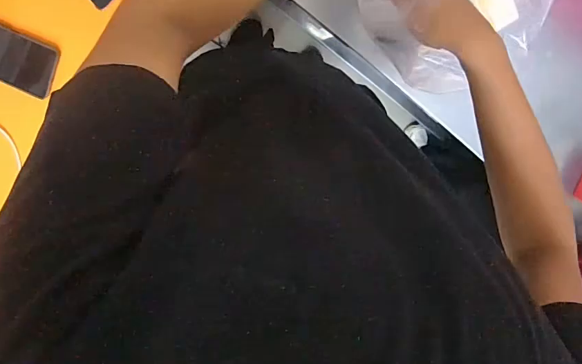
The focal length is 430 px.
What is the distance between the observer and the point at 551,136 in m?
0.807

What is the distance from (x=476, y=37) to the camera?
0.367 m

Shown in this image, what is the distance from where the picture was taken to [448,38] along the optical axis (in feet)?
1.214

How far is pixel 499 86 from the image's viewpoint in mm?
370

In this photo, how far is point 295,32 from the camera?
4.873 feet
